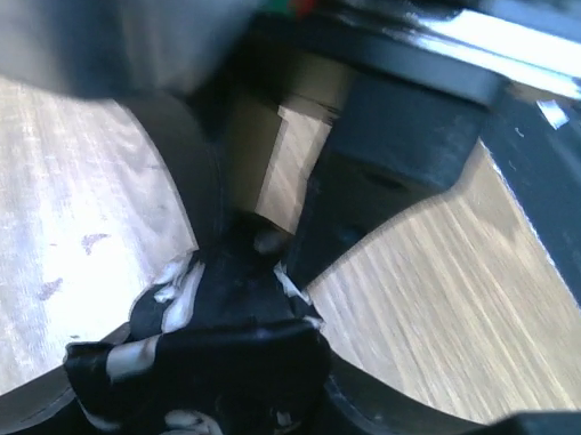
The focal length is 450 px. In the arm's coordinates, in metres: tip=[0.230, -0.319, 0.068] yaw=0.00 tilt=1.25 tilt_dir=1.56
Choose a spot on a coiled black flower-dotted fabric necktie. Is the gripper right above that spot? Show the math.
Coiled black flower-dotted fabric necktie: at (200, 404)
Going straight down, the gripper lands at: (216, 363)
Error right in the picture ≈ -0.002 m
Error up in the picture ≈ -0.028 m
Picture right, in the arm's axes = (cos(yaw), sin(yaw)) = (cos(0.00), sin(0.00)) = (1.000, 0.000)
Picture up, in the arm's axes = (-sin(yaw), cos(yaw)) = (0.000, 1.000)
Move = error right · picture right + error up · picture up = -0.002 · (1.000, 0.000) + (-0.028) · (0.000, 1.000) = (-0.002, -0.028) m
Goal = tip + move = (0.230, -0.319) + (-0.002, -0.028) = (0.228, -0.347) m
Distance to move = √((-0.002)² + (-0.028)²) = 0.028 m
Lined up (within 0.02 m)? 0.028 ≥ 0.02, so no
